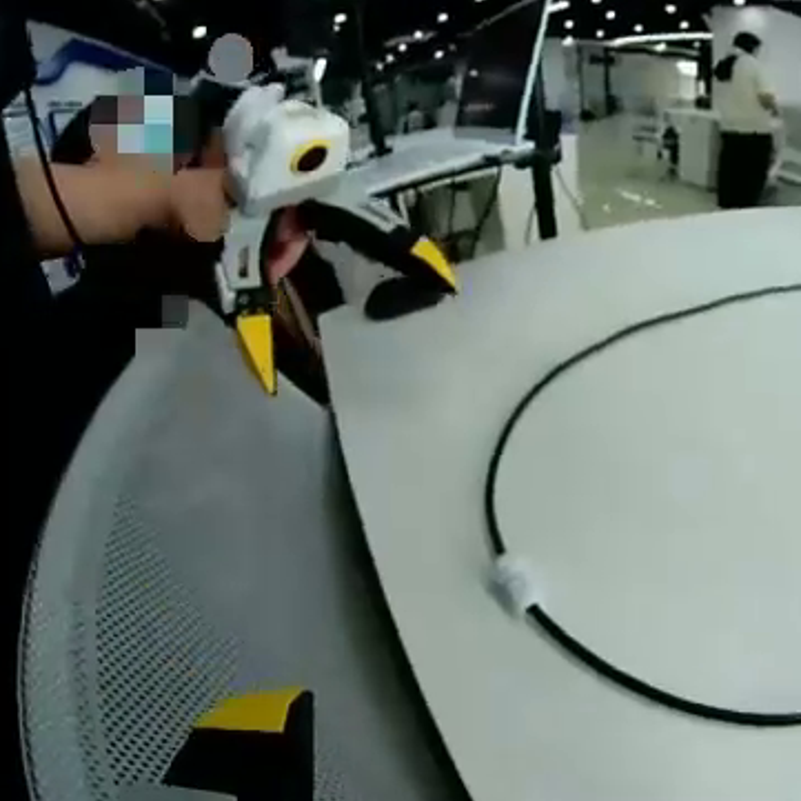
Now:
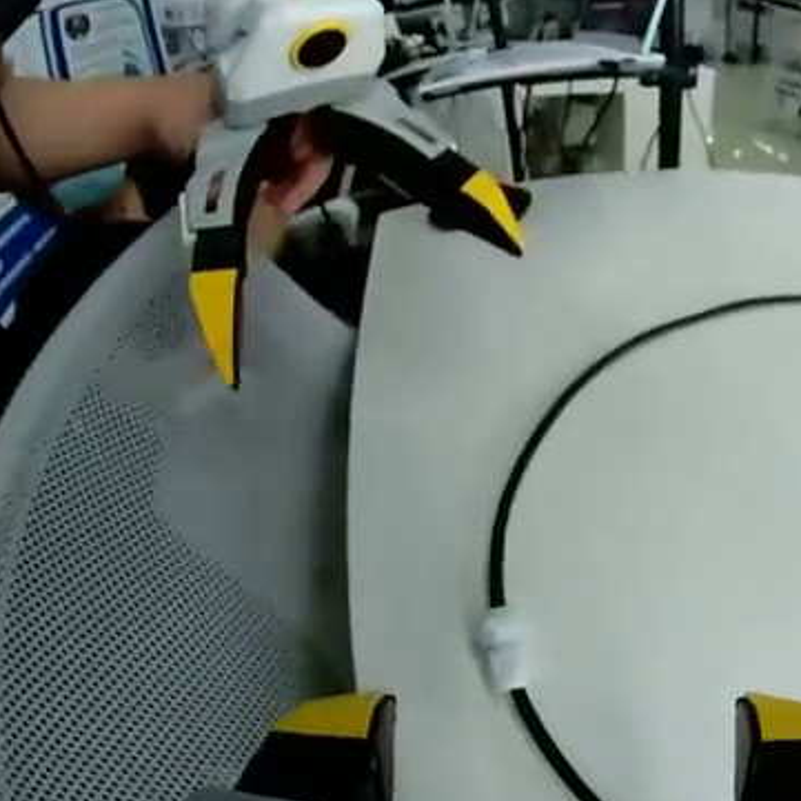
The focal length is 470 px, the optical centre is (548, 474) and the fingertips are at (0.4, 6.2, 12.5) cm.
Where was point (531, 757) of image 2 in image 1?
[554, 653]
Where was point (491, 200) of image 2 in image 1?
[433, 258]
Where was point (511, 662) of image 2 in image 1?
[522, 588]
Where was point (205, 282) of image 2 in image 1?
[251, 324]
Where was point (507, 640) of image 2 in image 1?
[514, 573]
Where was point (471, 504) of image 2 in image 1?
[463, 492]
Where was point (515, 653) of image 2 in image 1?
[524, 581]
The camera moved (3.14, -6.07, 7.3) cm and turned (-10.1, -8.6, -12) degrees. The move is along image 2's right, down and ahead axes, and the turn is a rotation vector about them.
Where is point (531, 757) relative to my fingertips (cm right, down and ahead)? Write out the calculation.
Same point in image 1: (554, 653)
Lens distortion: too large to triangulate
Depth by eye ≈ 16.1 cm
Right of the camera ≈ -0.7 cm
Down from the camera ≈ 11.2 cm
Offset = (right, down, depth) - fingertips = (-0.7, 11.2, 16.1) - (0.4, 6.2, 12.5) = (-1.1, 5.0, 3.6) cm
Is that point where the fingertips would close? no
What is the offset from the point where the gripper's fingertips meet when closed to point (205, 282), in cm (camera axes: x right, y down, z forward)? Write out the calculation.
Same point in image 1: (251, 324)
Lens distortion: too large to triangulate
Depth by eye ≈ 13.4 cm
Right of the camera ≈ -13.3 cm
Down from the camera ≈ -7.4 cm
Offset = (right, down, depth) - fingertips = (-13.3, -7.4, 13.4) - (0.4, 6.2, 12.5) = (-13.7, -13.6, 0.9) cm
Is that point where the fingertips would close? no
